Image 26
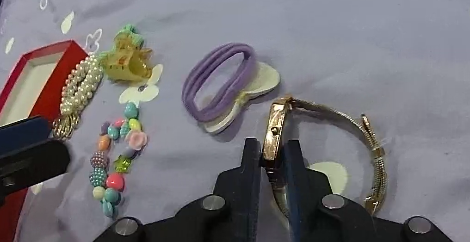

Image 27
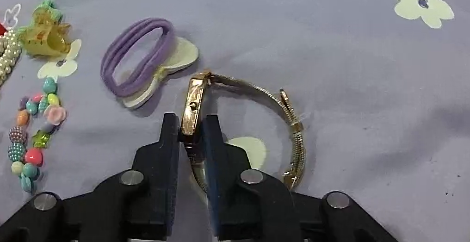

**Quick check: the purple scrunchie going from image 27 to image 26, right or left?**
Right.

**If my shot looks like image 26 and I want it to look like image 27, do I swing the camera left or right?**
Right.

